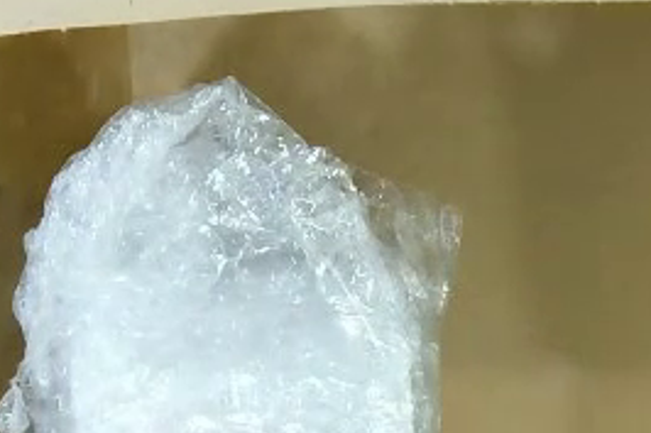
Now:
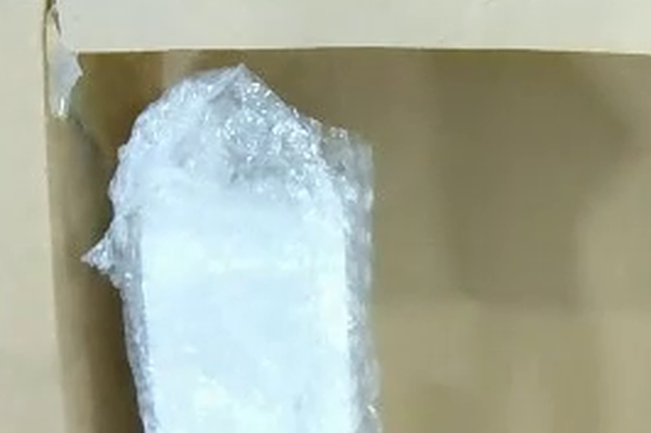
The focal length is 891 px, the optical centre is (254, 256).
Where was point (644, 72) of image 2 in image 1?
out of view
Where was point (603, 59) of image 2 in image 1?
out of view
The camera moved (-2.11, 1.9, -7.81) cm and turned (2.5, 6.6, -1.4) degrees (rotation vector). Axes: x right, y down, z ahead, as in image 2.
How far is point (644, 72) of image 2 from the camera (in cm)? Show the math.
In image 1: out of view, so can't triangulate
Depth ≈ 24.5 cm
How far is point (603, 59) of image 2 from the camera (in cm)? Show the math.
In image 1: out of view, so can't triangulate
Depth ≈ 24.7 cm
